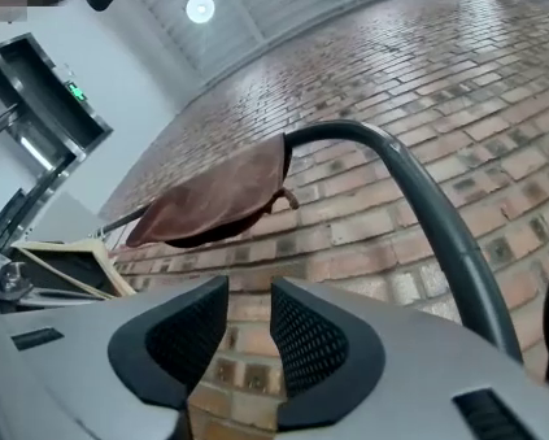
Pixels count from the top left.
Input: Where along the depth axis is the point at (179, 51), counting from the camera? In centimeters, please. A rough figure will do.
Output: roughly 283 centimeters
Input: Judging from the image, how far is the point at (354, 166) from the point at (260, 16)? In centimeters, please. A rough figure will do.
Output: roughly 421 centimeters
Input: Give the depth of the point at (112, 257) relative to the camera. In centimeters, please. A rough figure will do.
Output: roughly 83 centimeters
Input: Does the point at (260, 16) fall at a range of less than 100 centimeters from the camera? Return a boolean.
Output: false
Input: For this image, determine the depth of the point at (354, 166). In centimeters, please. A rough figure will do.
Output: roughly 44 centimeters
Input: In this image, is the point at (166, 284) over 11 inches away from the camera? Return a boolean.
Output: true
